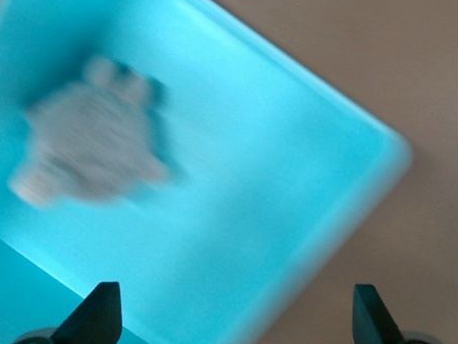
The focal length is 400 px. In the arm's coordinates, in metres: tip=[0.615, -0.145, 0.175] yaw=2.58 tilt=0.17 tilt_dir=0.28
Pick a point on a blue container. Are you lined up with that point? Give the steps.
Blue container: at (280, 165)
Spot straight below the gripper: (273, 185)
Offset right in the image ≈ 0.006 m
Offset up in the image ≈ 0.018 m
Image right, in the arm's axes = (cos(yaw), sin(yaw)) = (cos(2.58), sin(2.58)) = (-0.846, 0.533)
Image up, in the arm's axes = (-sin(yaw), cos(yaw)) = (-0.533, -0.846)
Move = offset right · image right + offset up · image up = 0.006 · (-0.846, 0.533) + 0.018 · (-0.533, -0.846) = (-0.015, -0.012) m
Goal = tip + move = (0.615, -0.145) + (-0.015, -0.012) = (0.600, -0.157) m
Length of the move = √((-0.015)² + (-0.012)²) = 0.019 m
Lined up (within 0.02 m)? 0.019 < 0.02, so yes
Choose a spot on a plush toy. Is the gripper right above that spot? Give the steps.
Plush toy: at (90, 145)
Spot straight below the gripper: (273, 185)
Offset right in the image ≈ -0.125 m
Offset up in the image ≈ 0.047 m
Image right, in the arm's axes = (cos(yaw), sin(yaw)) = (cos(2.58), sin(2.58)) = (-0.846, 0.533)
Image up, in the arm's axes = (-sin(yaw), cos(yaw)) = (-0.533, -0.846)
Move = offset right · image right + offset up · image up = -0.125 · (-0.846, 0.533) + 0.047 · (-0.533, -0.846) = (0.081, -0.106) m
Goal = tip + move = (0.615, -0.145) + (0.081, -0.106) = (0.696, -0.251) m
Length of the move = √(0.081² + (-0.106)²) = 0.133 m
Lined up (within 0.02 m)? 0.133 ≥ 0.02, so no
